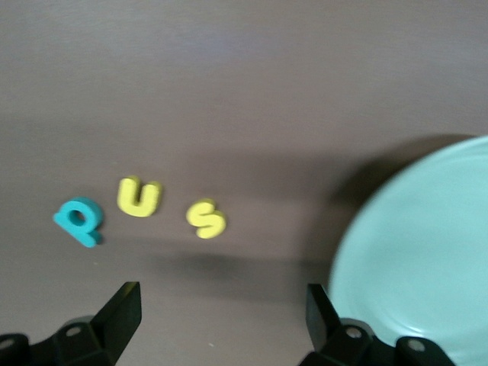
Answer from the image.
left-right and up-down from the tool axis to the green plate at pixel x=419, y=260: 13.2 cm right / 0.2 cm up
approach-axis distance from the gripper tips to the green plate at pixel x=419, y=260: 3.9 cm
